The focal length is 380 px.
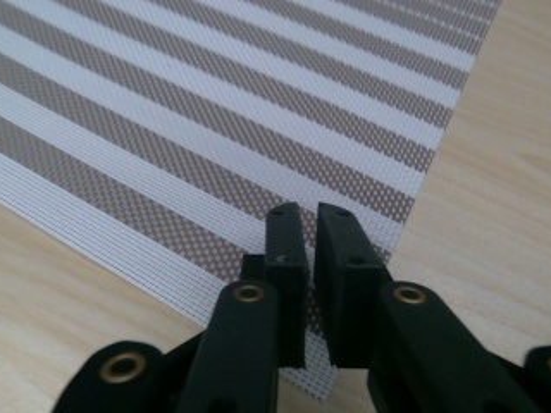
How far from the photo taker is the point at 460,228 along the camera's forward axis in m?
0.129

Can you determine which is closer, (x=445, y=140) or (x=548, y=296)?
(x=548, y=296)

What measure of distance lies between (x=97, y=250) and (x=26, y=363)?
36 mm

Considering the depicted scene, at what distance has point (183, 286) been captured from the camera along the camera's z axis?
11.4 cm

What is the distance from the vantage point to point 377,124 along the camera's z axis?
14.6 cm

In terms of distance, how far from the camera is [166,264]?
4.60 inches

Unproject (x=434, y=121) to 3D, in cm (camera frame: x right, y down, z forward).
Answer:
(6.3, -3.4, 14.8)

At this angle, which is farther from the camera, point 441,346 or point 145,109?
point 145,109

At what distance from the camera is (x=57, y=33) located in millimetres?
156

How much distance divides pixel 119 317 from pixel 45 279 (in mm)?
27

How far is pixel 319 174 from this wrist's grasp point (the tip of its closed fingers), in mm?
29

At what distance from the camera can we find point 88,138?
0.442 ft

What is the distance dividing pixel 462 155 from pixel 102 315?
0.136m

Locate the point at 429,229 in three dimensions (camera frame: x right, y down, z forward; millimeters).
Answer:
(52, 8, 128)

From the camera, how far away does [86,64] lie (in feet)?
0.491

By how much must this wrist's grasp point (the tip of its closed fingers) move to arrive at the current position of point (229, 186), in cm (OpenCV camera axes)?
(-2.3, -1.3, 1.7)

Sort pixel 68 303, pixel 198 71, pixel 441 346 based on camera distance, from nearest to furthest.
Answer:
pixel 441 346 → pixel 68 303 → pixel 198 71

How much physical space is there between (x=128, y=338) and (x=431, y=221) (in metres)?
0.104

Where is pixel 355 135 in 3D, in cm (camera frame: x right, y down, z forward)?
(3.0, -2.7, 14.3)

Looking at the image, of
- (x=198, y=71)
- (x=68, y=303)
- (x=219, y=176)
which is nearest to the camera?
(x=68, y=303)

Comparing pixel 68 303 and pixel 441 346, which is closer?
pixel 441 346

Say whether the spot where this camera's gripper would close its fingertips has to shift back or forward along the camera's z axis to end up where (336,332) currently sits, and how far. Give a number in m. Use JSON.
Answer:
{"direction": "back", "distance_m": 0.038}

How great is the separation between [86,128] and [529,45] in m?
0.193

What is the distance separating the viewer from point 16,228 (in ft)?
0.390

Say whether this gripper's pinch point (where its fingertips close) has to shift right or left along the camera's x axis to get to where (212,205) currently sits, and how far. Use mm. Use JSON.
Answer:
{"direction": "left", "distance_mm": 28}

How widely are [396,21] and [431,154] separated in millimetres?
73

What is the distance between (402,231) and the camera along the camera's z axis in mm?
127
